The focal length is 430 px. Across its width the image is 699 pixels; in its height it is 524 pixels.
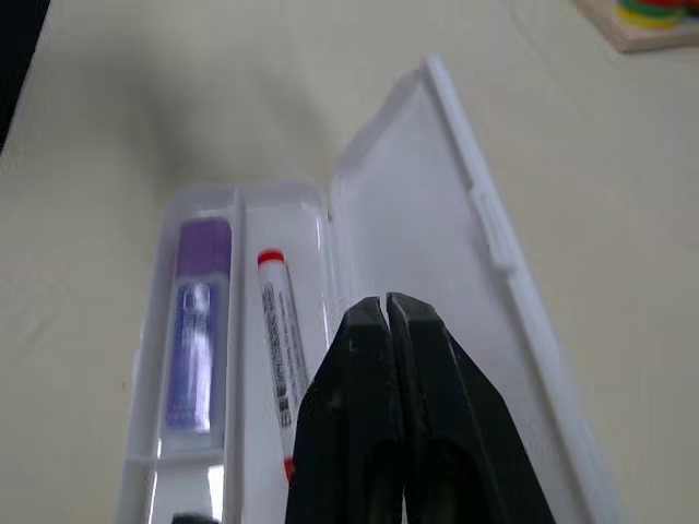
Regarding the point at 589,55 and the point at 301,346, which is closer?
the point at 301,346

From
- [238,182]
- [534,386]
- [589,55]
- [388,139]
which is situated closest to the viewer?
[534,386]

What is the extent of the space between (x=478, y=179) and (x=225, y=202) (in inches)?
5.74

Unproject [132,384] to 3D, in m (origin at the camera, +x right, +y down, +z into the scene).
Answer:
(-0.091, 0.053, 0.184)

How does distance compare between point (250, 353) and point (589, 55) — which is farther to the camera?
point (589, 55)

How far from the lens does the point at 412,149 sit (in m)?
0.154

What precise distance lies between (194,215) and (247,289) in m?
0.053

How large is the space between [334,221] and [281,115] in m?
0.093

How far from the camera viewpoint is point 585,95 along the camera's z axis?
305 mm

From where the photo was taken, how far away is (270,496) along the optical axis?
0.166m

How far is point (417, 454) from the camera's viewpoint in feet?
0.197

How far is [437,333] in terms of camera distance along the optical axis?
0.244 ft

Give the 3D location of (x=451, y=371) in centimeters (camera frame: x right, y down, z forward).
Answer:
(1.7, 1.7, 6.7)

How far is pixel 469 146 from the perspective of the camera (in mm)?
148

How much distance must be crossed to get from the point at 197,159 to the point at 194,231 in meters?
0.059

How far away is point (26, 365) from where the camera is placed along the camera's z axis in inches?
7.39

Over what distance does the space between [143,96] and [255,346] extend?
0.616ft

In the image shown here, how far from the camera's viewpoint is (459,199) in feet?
0.413

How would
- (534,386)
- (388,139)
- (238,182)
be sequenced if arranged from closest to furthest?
(534,386)
(388,139)
(238,182)

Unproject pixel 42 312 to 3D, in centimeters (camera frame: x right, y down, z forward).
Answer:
(-14.1, 2.4, 20.0)

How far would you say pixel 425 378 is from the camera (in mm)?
66

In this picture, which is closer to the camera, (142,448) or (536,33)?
(142,448)
